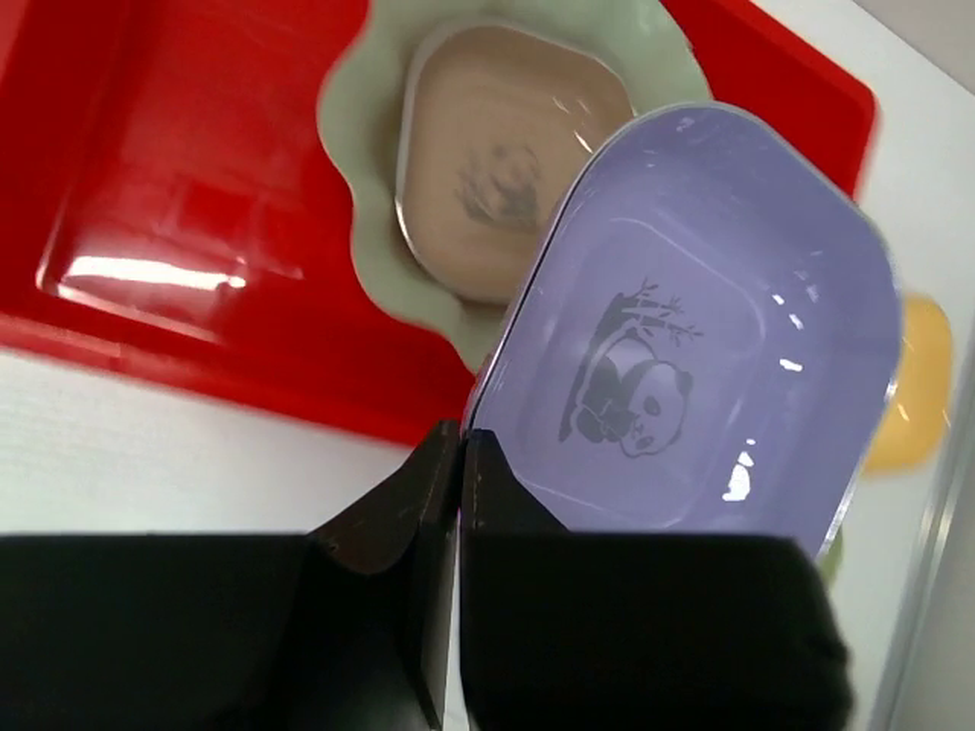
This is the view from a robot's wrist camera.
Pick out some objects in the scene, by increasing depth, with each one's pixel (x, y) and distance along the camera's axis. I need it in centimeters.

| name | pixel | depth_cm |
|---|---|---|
| beige plastic dish | [360, 102] | 27.3 |
| red plastic tray | [174, 210] | 29.8 |
| beige plastic dish | [500, 119] | 34.1 |
| yellow plastic dish | [914, 422] | 50.6 |

